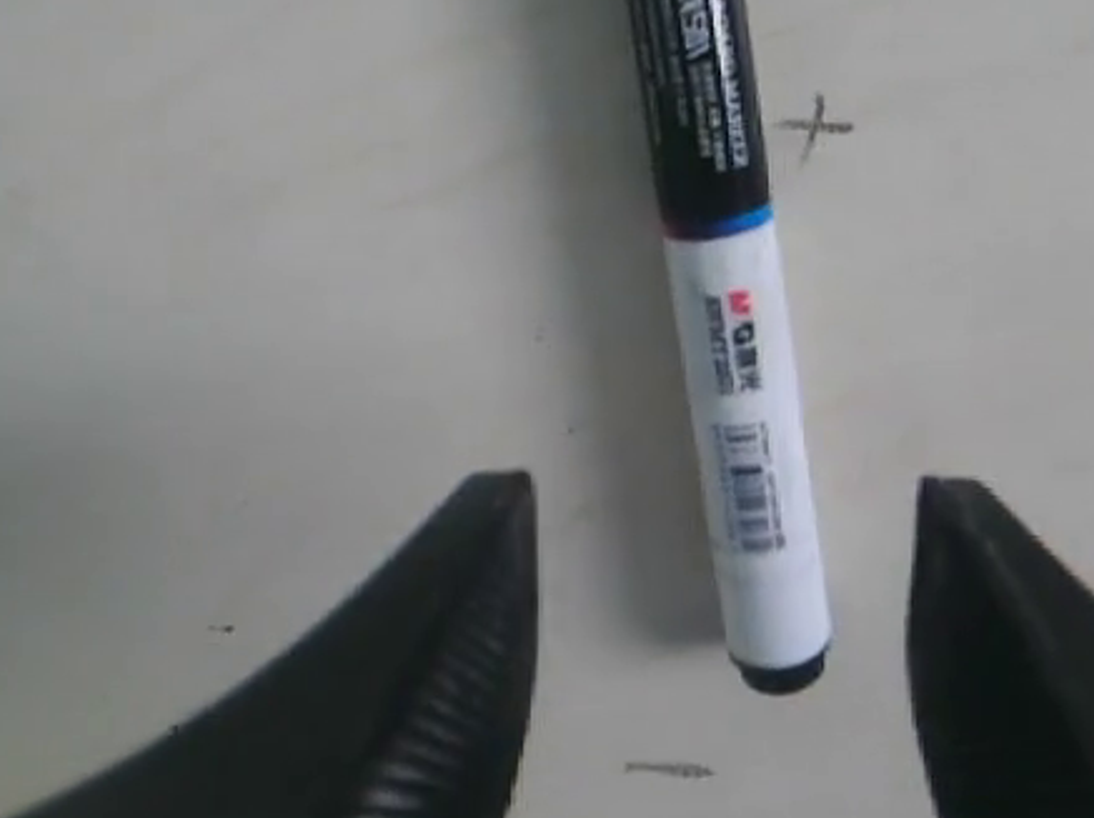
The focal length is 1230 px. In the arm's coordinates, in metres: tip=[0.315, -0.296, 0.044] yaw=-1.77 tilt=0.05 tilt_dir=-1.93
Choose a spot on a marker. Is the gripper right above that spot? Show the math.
Marker: pixel (719, 271)
Where the gripper would land: (722, 372)
Error right in the picture ≈ 0.000 m
Error up in the picture ≈ 0.013 m
Picture right, in the arm's axes = (cos(yaw), sin(yaw)) = (cos(-1.77), sin(-1.77)) = (-0.198, -0.980)
Picture up, in the arm's axes = (-sin(yaw), cos(yaw)) = (0.980, -0.198)
Move = error right × picture right + error up × picture up = 0.000 × (-0.198, -0.980) + 0.013 × (0.980, -0.198) = (0.013, -0.003) m
Goal = tip + move = (0.315, -0.296) + (0.013, -0.003) = (0.328, -0.299) m
Length of the move = √(0.013² + (-0.003)²) = 0.013 m
Lined up (within 0.02 m)? 0.013 < 0.02, so yes
